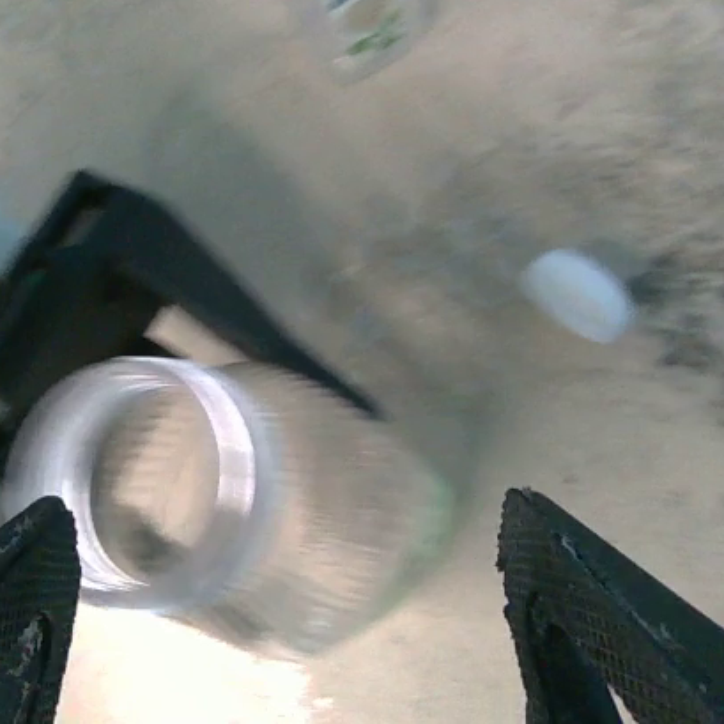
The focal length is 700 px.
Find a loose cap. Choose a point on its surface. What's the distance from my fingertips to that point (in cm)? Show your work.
Where the fingertips would meet: at (288, 531), depth ≈ 9.6 cm
Loose cap: at (579, 294), depth ≈ 28.3 cm
Forward = object depth - fingertip depth = 28.3 - 9.6 = 18.7 cm
Right of the fingertips ≈ 12.2 cm
Down from the fingertips ≈ -3.3 cm
Total distance = √(forward² + right² + down²) = √(18.7² + 12.2² + (-3.3)²) = 22.6 cm
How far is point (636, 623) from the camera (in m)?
0.060
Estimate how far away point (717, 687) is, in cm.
5.1
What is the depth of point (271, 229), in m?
0.336
